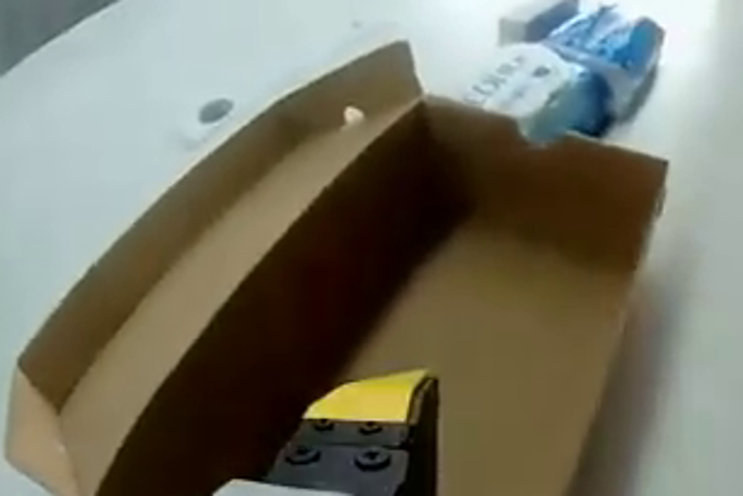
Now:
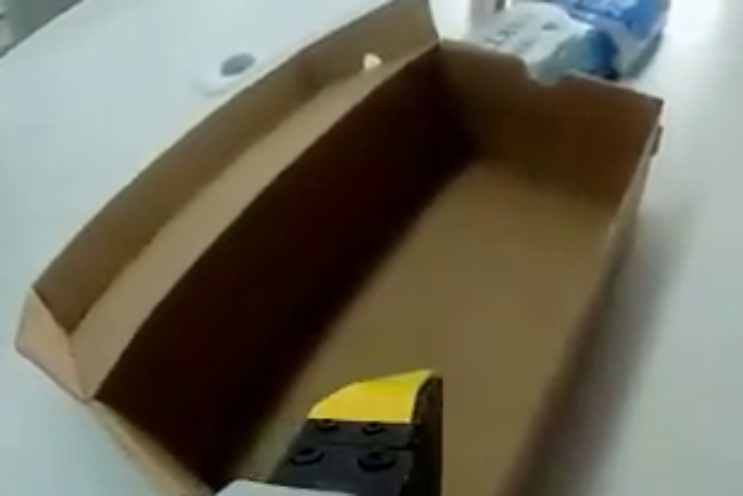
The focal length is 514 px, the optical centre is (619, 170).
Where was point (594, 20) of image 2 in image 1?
[586, 60]
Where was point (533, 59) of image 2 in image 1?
[524, 112]
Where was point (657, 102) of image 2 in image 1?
[661, 163]
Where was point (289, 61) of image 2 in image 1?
[267, 112]
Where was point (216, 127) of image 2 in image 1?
[194, 186]
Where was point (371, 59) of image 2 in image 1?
[352, 112]
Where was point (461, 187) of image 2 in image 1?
[453, 250]
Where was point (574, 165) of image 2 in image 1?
[573, 226]
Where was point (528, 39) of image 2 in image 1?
[519, 88]
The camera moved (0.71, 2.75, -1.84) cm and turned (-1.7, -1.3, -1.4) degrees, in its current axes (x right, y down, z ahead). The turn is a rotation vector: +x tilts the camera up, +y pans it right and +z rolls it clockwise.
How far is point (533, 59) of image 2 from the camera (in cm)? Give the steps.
Match in image 1: (524, 112)
Lens distortion: small
Corrected for the turn = (524, 112) rotated by (1.7, 1.3, 1.4) degrees = (537, 95)
Disparity in y = 95 - 59 = 36 px
Pixels from centre = 95 - 170 = -75 px
Depth = (focal length · move down - pixels from centre · move ahead) / disparity = (514 · 2.75 - (-75) · (-1.84)) / 36 = (1413.5 - 138) / 36 = 1275.5 / 36 = 35.4 cm
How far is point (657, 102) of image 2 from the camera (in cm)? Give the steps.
Match in image 1: (661, 163)
Lens distortion: small
Corrected for the turn = (661, 163) rotated by (1.7, 1.3, 1.4) degrees = (673, 149)
Disparity in y = 149 - 102 = 47 px
Pixels from centre = 149 - 170 = -21 px
Depth = (focal length · move down - pixels from centre · move ahead) / disparity = (514 · 2.75 - (-21) · (-1.84)) / 47 = (1413.5 - 38.64) / 47 = 1374.86 / 47 = 29.3 cm
